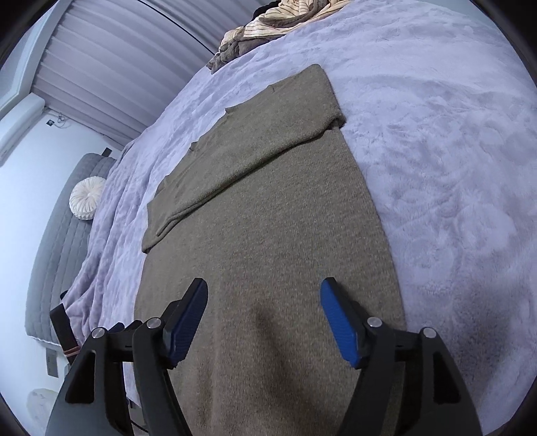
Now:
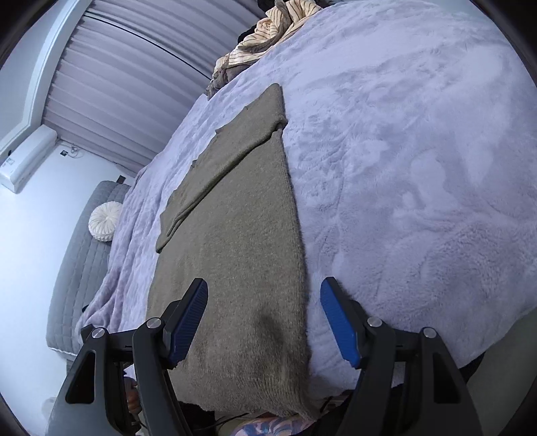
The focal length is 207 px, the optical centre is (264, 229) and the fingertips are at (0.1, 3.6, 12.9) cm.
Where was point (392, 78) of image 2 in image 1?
[501, 122]
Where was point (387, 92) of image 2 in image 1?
[504, 142]
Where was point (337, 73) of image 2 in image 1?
[422, 79]
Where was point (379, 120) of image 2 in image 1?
[502, 181]
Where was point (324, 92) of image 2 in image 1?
[405, 97]
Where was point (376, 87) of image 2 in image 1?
[485, 123]
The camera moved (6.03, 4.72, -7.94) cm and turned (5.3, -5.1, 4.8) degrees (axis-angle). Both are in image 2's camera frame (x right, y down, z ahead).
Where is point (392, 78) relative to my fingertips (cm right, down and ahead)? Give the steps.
Same point in image 1: (501, 122)
Lens distortion: too large to triangulate
Estimated depth ≈ 12.5 cm
Right of the camera ≈ 11.9 cm
Down from the camera ≈ -14.0 cm
Offset = (right, down, depth) − fingertips = (11.9, -14.0, 12.5) − (0.1, 3.6, 12.9) = (11.8, -17.6, -0.4) cm
If I closed now, would that point be between the fingertips? no
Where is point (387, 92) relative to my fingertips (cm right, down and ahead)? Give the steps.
Same point in image 1: (504, 142)
Lens distortion: too large to triangulate
Estimated depth ≈ 12.7 cm
Right of the camera ≈ 10.8 cm
Down from the camera ≈ -12.0 cm
Offset = (right, down, depth) − fingertips = (10.8, -12.0, 12.7) − (0.1, 3.6, 12.9) = (10.7, -15.6, -0.2) cm
If I closed now, would that point be between the fingertips? no
